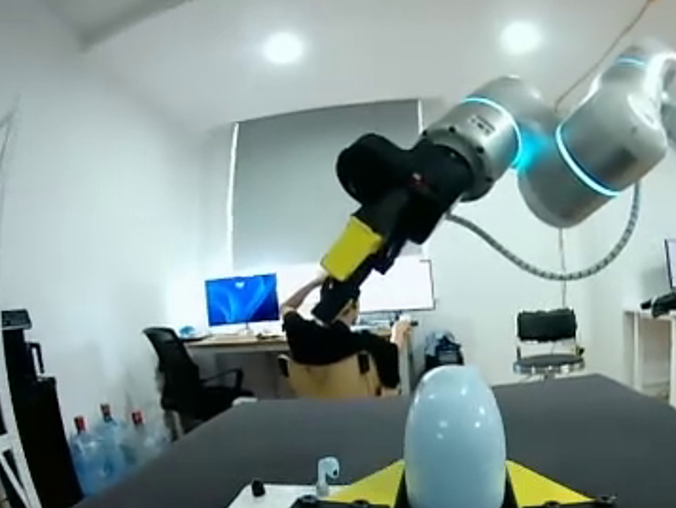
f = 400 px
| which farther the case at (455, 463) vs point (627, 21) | Point (627, 21) |
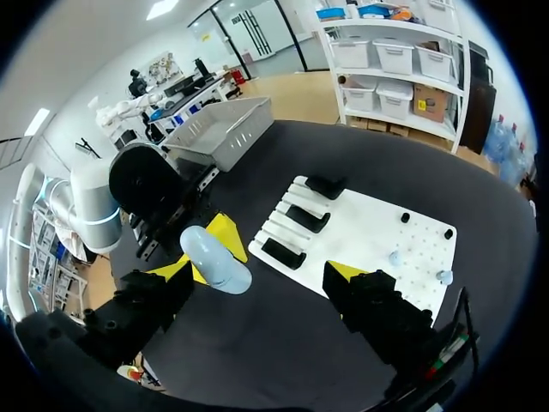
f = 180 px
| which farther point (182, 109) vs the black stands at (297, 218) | Point (182, 109) |
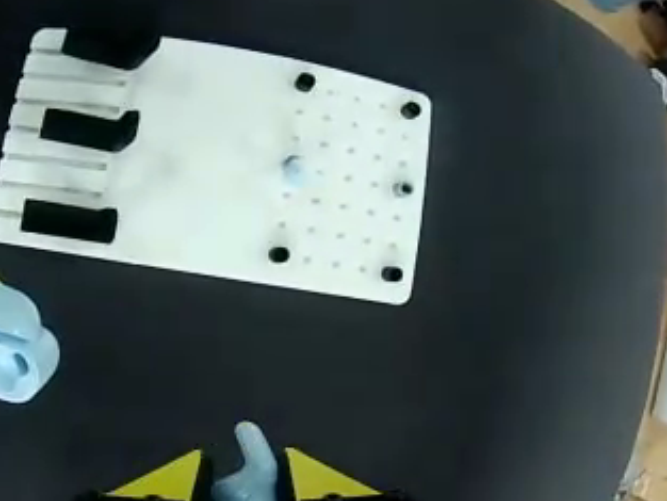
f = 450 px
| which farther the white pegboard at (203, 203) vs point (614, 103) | Point (614, 103) |
